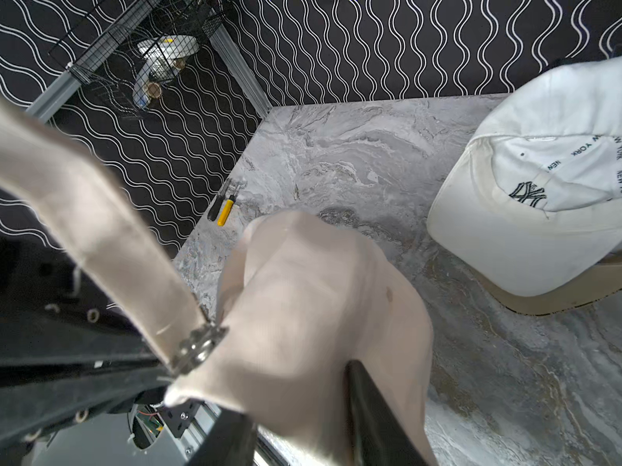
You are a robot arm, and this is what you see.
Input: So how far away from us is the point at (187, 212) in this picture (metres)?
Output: 0.79 m.
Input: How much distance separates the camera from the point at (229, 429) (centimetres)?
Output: 7 cm.
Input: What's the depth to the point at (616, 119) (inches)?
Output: 10 in.
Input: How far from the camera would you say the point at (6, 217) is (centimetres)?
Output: 50 cm.
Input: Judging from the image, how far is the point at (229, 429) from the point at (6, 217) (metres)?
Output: 0.73 m.
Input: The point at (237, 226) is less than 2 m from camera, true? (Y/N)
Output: Y.
